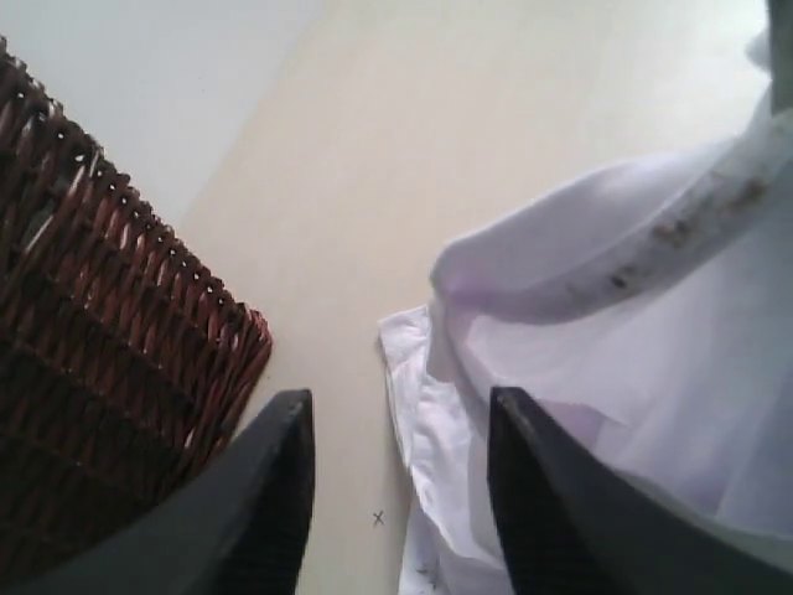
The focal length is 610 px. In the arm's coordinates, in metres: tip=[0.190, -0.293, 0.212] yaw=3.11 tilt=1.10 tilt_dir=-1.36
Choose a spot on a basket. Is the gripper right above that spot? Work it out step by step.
Basket: pixel (100, 336)
Going straight down, the gripper lands: below the image
Gap right in the image ≈ -0.248 m
Gap up in the image ≈ 0.155 m
Image right, in the arm's axes = (cos(yaw), sin(yaw)) = (cos(3.11), sin(3.11)) = (-1.000, 0.032)
Image up, in the arm's axes = (-sin(yaw), cos(yaw)) = (-0.032, -1.000)
Move = gap right × image right + gap up × image up = -0.248 × (-1.000, 0.032) + 0.155 × (-0.032, -1.000) = (0.243, -0.163) m
New position = tip + move = (0.190, -0.293) + (0.243, -0.163) = (0.433, -0.456) m
Length of the move = √(0.243² + (-0.163)²) = 0.293 m
Lined up (within 0.02 m)? 0.293 ≥ 0.02, so no
